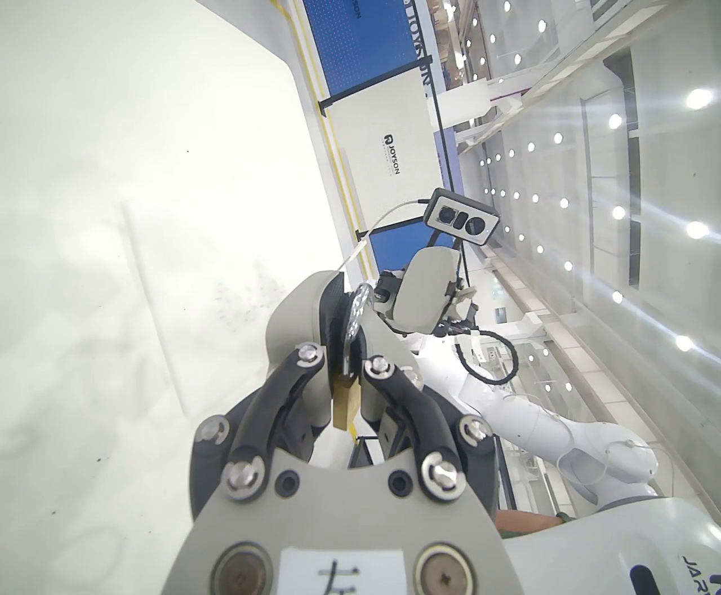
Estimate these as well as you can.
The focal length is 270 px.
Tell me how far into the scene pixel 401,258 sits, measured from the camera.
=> 3311 mm
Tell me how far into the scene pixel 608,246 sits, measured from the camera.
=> 4615 mm
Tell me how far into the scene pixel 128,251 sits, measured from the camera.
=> 213 mm
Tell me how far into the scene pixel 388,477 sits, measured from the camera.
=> 62 mm
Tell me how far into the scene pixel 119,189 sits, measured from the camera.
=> 210 mm
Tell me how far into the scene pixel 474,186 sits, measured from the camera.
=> 7118 mm
